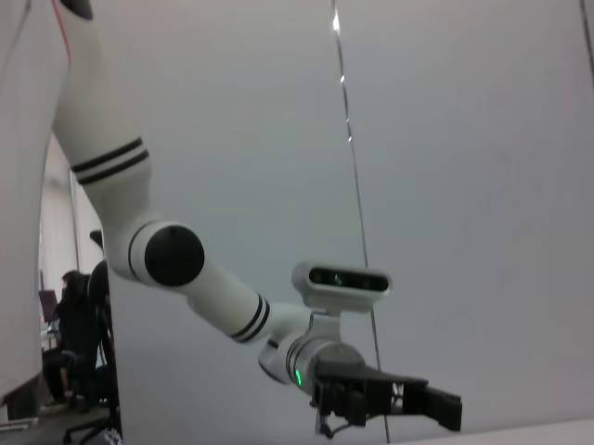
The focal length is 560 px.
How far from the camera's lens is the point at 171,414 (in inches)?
31.43

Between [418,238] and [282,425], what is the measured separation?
0.34 metres

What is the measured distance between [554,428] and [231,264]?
530mm

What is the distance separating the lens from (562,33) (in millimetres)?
880

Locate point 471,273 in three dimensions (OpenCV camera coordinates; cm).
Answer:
(25.5, 7.6, 85.2)

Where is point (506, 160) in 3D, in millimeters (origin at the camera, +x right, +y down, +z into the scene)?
(310, -96, 864)

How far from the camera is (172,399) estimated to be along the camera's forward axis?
31.47 inches

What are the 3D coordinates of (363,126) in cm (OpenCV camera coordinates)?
(9.0, -14.6, 84.4)

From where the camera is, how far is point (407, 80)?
0.85 meters

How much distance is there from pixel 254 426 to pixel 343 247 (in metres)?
0.29

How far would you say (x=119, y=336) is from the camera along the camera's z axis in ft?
2.61

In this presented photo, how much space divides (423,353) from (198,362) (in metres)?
0.33

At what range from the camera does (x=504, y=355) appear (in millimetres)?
853

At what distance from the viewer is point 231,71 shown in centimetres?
82.5

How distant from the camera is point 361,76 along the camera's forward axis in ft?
2.78

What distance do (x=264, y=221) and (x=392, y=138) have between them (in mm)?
230

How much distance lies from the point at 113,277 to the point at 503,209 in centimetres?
58.5

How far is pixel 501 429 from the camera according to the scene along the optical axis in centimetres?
84.5
